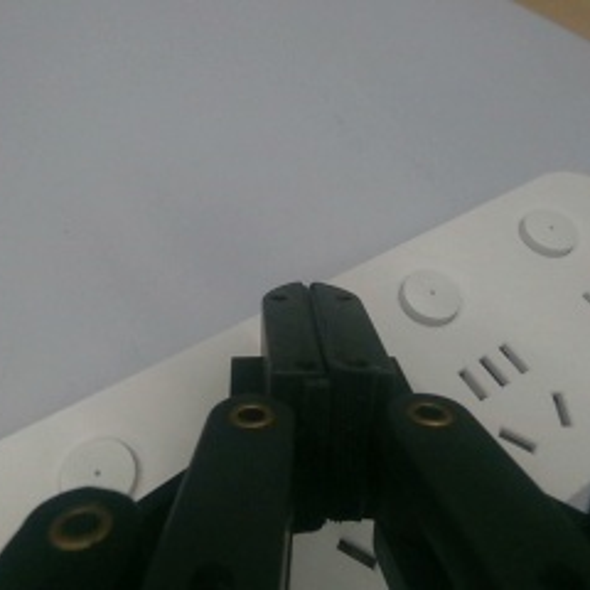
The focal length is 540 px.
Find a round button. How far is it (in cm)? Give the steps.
Pixel: (546, 227)
Opposite edges: (530, 214), (567, 251)
Size in the image = √((567 - 530)² + (251 - 214)²) = 52 px
True size ≈ 1.4 cm
Distance from the camera = focal length · true size / size in the image = 540 · 1.4 / 52 = 14.5 cm
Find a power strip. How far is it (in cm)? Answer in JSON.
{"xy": [554, 315], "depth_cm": 13.1}
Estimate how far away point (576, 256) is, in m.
0.141
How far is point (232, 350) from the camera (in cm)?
12.0
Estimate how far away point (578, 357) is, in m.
0.124
